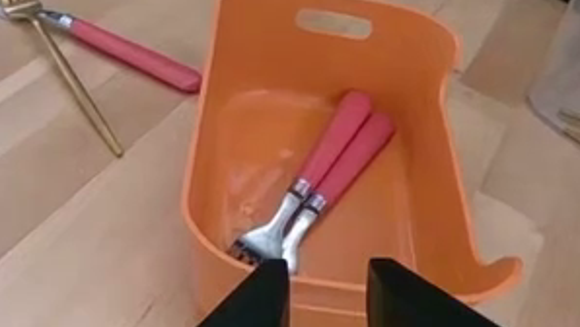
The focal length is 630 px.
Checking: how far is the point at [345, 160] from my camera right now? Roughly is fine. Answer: It's roughly 38 centimetres from the lens.
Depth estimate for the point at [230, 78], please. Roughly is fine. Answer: 40 centimetres or so.
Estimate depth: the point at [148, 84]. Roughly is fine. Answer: Around 41 centimetres.
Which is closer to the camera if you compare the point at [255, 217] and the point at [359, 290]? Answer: The point at [359, 290] is closer.
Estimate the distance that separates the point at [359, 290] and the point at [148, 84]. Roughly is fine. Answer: I'd say 22 centimetres.
